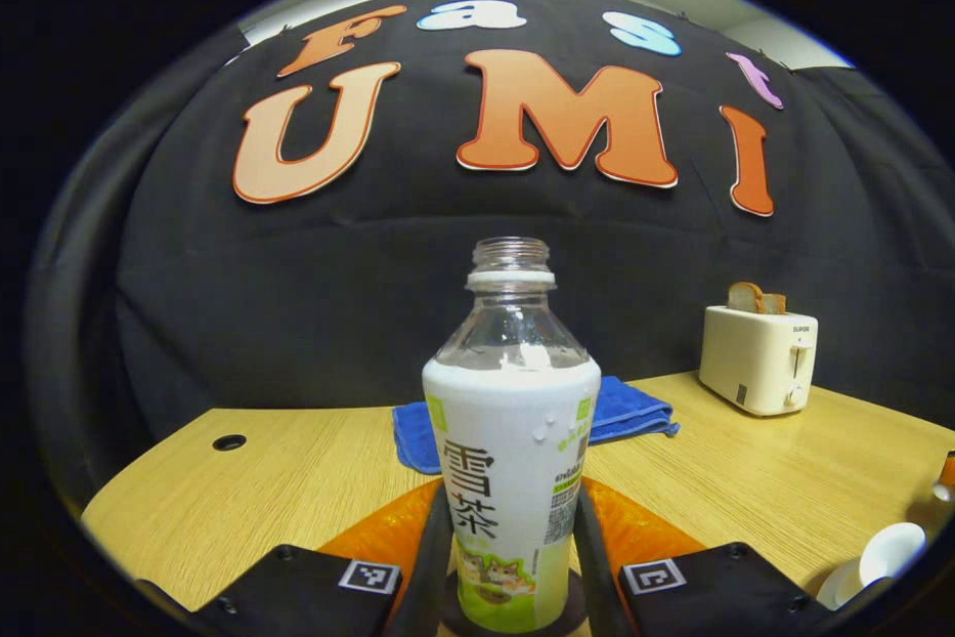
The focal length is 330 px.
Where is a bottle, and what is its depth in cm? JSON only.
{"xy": [512, 374], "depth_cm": 8.1}
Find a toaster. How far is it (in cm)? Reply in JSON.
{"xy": [757, 346], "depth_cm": 19.6}
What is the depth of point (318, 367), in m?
0.251
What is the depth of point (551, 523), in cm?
9.3
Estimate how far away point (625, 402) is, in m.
0.222
